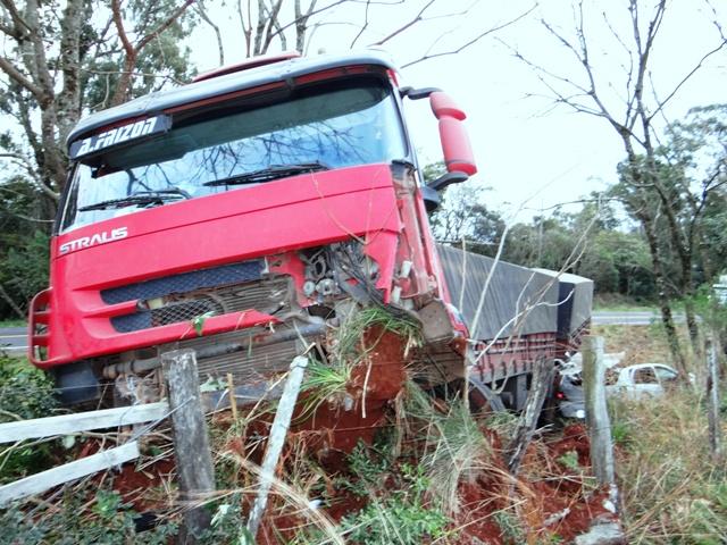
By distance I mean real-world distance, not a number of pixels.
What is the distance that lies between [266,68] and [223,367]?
6.85ft

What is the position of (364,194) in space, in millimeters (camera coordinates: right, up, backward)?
(3, 463, -3816)

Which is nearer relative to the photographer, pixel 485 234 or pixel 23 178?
pixel 485 234

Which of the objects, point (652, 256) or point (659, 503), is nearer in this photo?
point (659, 503)

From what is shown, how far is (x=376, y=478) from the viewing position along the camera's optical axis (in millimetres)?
3854

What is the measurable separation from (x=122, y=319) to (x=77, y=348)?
0.33 meters

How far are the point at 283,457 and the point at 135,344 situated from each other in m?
1.19

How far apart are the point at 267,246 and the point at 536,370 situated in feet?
7.65

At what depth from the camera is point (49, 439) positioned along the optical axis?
12.6 feet

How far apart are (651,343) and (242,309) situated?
28.6ft

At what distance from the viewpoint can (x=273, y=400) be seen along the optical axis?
3604mm

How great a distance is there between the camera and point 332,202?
12.5 ft

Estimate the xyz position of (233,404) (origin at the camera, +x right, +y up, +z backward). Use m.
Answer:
(-0.72, -0.73, -3.54)

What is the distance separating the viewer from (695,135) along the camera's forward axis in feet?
33.7

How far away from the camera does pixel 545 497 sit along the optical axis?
164 inches

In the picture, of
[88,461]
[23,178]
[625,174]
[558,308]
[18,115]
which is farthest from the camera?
[18,115]

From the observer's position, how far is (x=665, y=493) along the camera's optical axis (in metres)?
4.50

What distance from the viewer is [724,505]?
4.41 meters

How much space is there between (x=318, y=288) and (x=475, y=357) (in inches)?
50.1

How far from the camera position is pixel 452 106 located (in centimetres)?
466

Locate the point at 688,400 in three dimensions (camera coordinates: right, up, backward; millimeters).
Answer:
(3122, -1226, -6156)

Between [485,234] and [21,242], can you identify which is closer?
[485,234]

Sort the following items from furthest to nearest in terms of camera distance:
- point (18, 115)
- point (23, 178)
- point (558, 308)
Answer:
point (18, 115), point (23, 178), point (558, 308)
